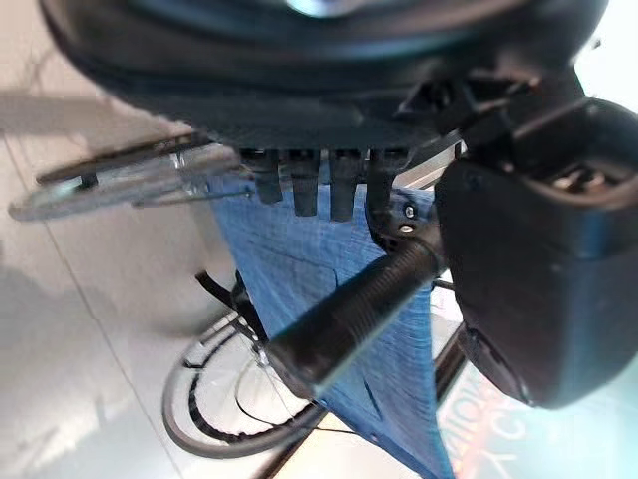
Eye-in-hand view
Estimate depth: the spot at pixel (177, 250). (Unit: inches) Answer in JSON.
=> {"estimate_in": 29.9}
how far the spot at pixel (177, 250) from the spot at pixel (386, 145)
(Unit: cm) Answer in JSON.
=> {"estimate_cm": 80.0}
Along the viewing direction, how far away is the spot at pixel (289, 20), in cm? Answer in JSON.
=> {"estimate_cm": 4.1}
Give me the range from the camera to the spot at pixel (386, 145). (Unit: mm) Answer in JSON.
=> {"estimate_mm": 69}
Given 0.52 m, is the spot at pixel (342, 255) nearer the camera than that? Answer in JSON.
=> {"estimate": true}
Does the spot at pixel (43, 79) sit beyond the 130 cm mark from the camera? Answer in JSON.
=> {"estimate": false}
